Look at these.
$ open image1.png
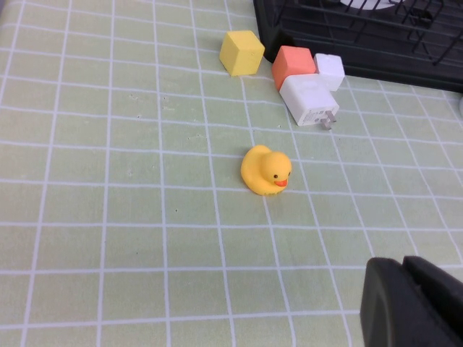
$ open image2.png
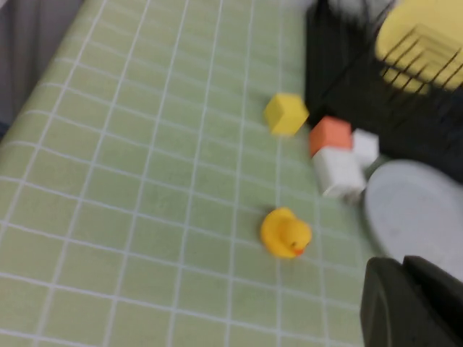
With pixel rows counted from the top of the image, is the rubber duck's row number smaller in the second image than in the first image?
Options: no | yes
no
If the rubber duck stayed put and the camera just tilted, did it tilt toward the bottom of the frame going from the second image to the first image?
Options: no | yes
yes
